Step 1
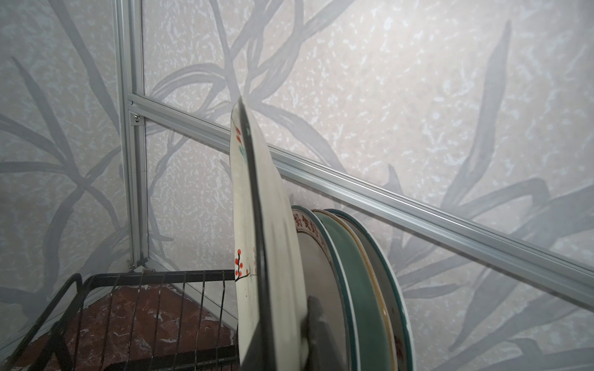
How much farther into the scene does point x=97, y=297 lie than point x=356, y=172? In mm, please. ~149 mm
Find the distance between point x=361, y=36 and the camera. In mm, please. ~268 mm
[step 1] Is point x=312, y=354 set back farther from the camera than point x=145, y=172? no
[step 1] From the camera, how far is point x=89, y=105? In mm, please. ~395 mm
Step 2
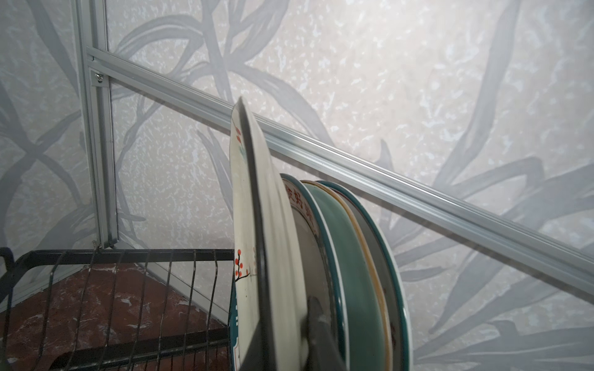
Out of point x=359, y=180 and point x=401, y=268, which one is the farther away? point x=401, y=268
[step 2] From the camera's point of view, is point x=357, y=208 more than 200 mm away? no
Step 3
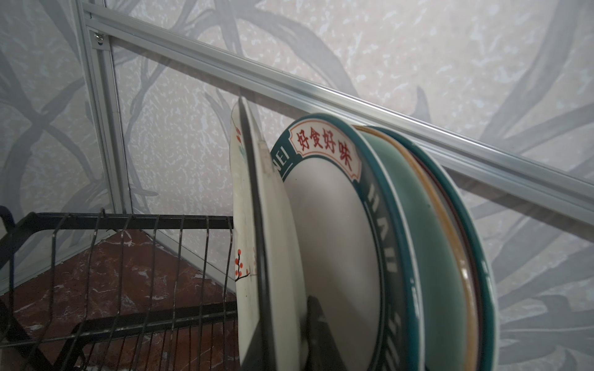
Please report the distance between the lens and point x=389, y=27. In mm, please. ~220 mm
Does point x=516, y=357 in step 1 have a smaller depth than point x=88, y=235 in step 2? yes
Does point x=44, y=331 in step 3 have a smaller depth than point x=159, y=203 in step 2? yes
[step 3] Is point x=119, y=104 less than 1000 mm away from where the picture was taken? yes
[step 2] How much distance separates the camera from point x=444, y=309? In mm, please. ~306 mm
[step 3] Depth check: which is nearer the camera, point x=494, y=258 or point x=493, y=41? point x=493, y=41
